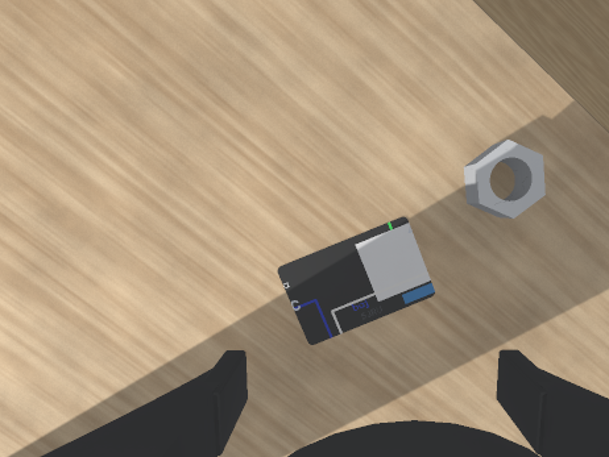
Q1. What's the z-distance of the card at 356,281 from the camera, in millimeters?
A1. 243 mm

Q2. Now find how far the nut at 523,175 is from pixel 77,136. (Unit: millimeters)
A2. 259 mm

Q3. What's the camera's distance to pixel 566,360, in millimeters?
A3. 239 mm

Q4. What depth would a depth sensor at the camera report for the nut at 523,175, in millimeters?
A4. 223 mm

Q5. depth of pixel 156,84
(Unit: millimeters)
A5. 244 mm

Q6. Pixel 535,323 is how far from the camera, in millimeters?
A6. 239 mm

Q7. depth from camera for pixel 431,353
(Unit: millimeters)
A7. 244 mm

